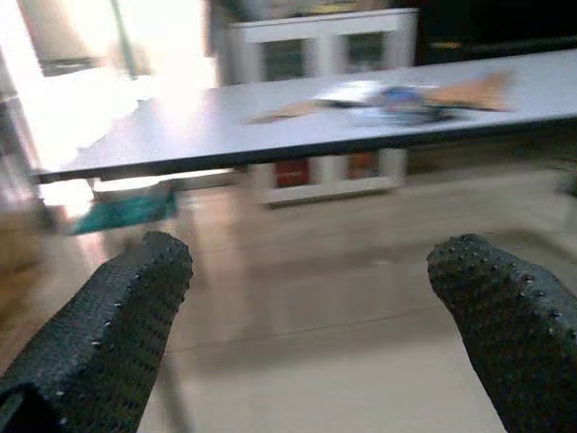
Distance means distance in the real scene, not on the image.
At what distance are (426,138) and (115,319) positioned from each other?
0.627 meters

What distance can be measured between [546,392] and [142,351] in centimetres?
7.2

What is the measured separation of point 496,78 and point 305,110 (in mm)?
395

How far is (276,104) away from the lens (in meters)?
0.900

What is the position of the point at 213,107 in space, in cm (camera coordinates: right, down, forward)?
(-18.3, -26.2, 92.3)

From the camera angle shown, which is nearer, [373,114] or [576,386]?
[576,386]

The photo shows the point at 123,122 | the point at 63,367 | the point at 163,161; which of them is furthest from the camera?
the point at 123,122

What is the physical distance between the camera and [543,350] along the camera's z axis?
67mm

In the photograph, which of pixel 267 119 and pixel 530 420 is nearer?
pixel 530 420

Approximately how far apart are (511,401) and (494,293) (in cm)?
2.0

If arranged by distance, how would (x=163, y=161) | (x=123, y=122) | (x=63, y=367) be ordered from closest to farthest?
(x=63, y=367)
(x=163, y=161)
(x=123, y=122)

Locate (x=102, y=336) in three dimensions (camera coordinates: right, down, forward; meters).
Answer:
(-0.029, 0.019, 0.060)

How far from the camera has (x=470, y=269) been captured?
88 mm

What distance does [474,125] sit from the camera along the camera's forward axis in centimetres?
62.8

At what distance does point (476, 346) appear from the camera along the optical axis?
0.086 meters

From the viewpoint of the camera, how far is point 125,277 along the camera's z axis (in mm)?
73

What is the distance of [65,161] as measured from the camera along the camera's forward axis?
25.91 inches

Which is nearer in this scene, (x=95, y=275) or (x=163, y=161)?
(x=95, y=275)

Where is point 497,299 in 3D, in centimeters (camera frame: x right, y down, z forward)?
(4.3, 1.7, 7.9)

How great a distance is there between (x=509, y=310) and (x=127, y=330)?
7.2cm

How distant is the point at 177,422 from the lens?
0.935 m

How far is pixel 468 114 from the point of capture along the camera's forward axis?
688 millimetres
